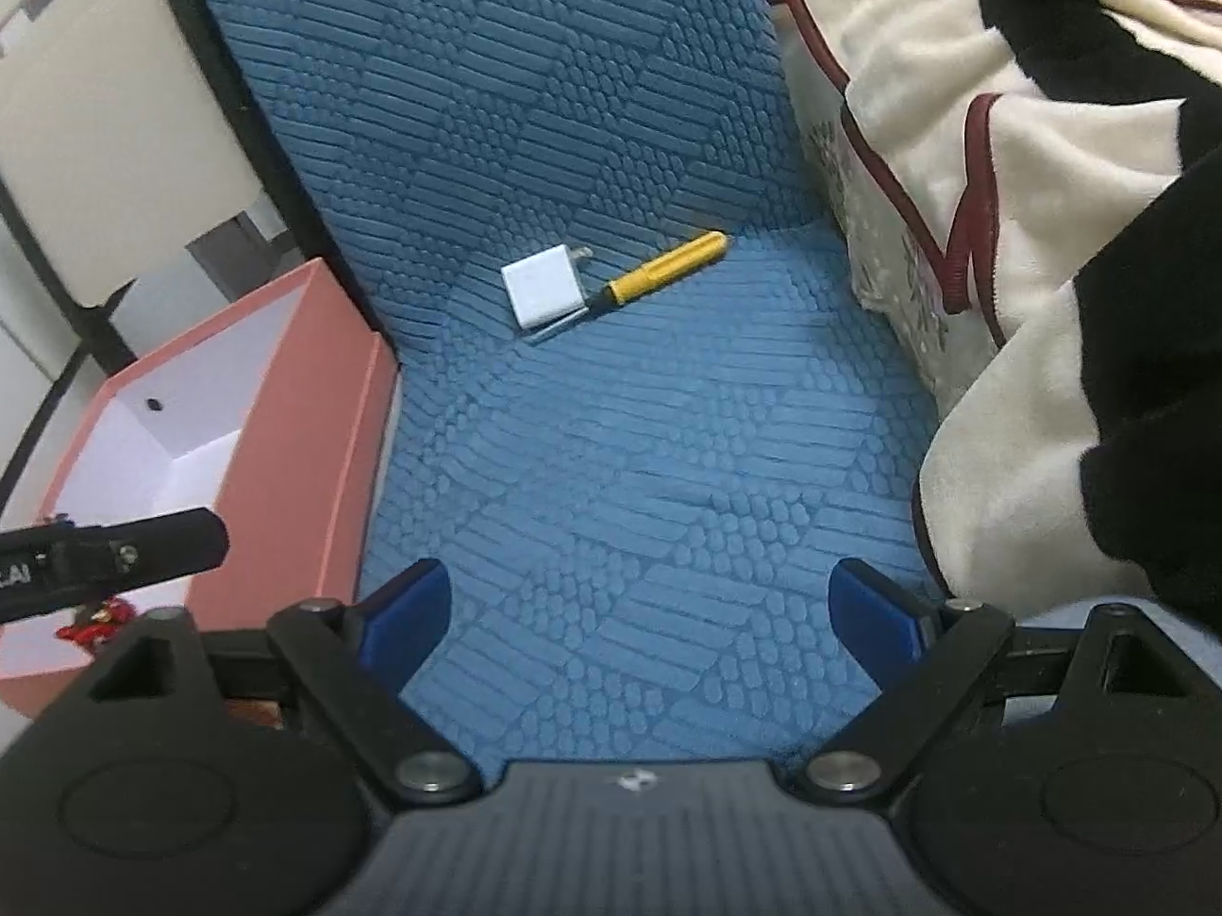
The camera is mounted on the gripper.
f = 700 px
[request] how wide would u say the adapter is
1: 212 mm 2: 106 mm 3: 27 mm 4: 53 mm
[reply] 4
[request] Is the box nearer the camera than the screwdriver, or is it the reverse?
1: the box 2: the screwdriver
[reply] 1
[request] I want to know how far the adapter is from the camera.
1: 496 mm 2: 782 mm
[reply] 1
